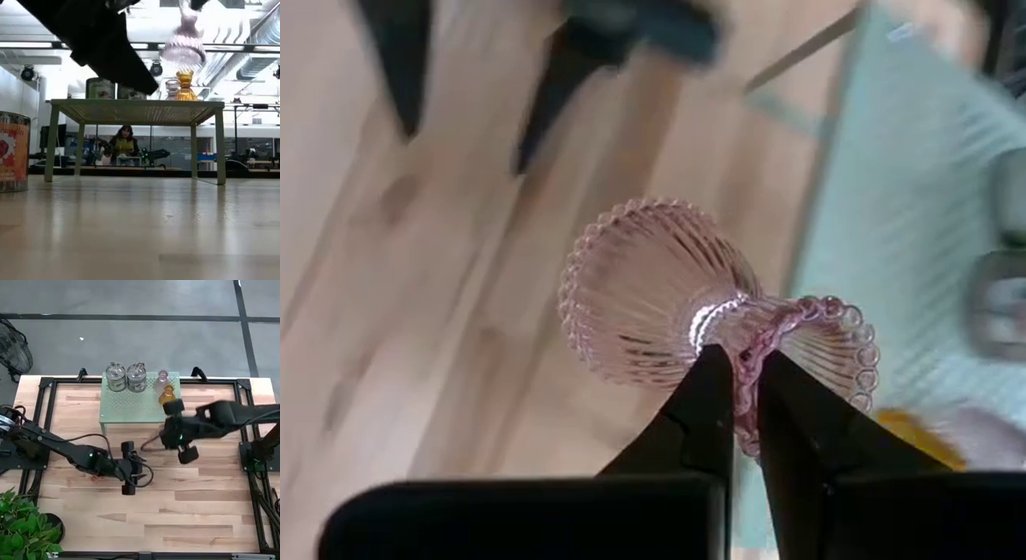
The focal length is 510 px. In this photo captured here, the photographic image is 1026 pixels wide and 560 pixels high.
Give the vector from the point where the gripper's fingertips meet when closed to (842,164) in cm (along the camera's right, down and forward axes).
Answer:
(8.4, -8.4, 16.7)

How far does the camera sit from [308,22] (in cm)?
32.3

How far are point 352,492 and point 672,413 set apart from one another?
33.2 centimetres

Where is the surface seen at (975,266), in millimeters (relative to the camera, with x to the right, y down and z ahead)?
(212, -9, 312)

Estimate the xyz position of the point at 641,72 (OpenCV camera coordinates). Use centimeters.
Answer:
(-0.8, -16.2, 39.8)

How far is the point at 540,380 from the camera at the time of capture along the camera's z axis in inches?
14.42

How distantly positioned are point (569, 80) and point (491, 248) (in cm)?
17.5

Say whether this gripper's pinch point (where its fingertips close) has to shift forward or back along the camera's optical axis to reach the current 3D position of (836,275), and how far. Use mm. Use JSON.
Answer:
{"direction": "forward", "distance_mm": 165}

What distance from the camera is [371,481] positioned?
32.9cm

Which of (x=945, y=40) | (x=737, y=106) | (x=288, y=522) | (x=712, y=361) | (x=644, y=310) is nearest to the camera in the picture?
(x=712, y=361)

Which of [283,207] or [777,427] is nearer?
[777,427]

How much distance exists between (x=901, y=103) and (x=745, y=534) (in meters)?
0.261

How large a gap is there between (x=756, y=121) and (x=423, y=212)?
0.272m

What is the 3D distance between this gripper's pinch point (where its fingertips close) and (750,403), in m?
0.016

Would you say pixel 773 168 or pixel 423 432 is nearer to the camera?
pixel 423 432

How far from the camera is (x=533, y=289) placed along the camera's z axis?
0.366m

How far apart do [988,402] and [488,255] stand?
0.350 meters

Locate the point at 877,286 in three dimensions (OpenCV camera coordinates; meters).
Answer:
(0.131, 0.004, 0.283)

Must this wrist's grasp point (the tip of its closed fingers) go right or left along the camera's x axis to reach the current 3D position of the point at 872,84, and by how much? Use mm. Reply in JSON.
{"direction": "right", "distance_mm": 107}

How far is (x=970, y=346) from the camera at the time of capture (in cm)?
31.1

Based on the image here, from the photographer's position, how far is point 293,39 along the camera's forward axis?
321mm

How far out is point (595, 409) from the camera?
0.380 metres

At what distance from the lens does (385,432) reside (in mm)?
332

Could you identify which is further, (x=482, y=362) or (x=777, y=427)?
(x=482, y=362)

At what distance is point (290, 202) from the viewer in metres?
0.318

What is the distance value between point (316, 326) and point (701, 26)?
0.285 m

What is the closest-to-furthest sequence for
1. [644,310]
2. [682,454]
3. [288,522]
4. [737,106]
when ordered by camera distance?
1. [682,454]
2. [644,310]
3. [288,522]
4. [737,106]
